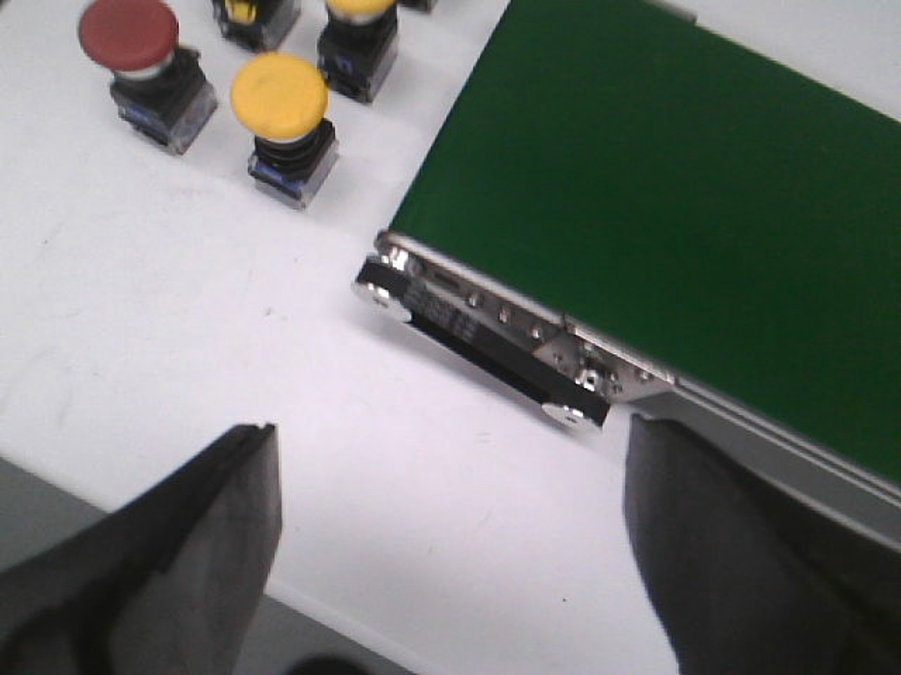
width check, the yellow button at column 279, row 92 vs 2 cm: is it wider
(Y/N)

Y

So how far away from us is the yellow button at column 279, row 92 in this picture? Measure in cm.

27.8 cm

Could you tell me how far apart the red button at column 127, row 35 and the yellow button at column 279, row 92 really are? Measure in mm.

63 mm

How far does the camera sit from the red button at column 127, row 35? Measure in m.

0.276 m

